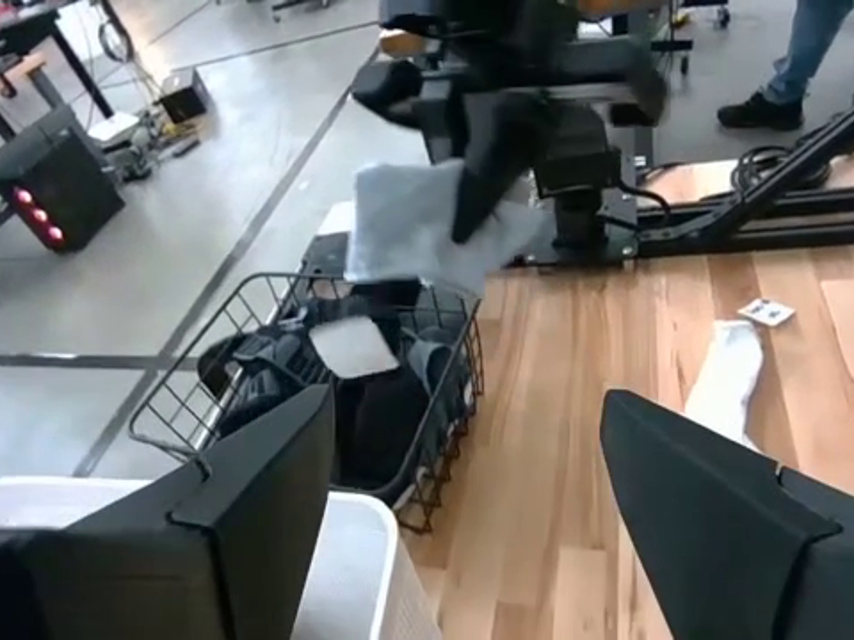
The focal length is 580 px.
Query: How wide should I open the fingers to get around the white tag at [349, 344] in inches? Leave out the unit.
Result: 2.4
Query: How far is the white tag at [349, 344] from me, looking through this camera in inches? Leave out the unit.
Result: 19.7
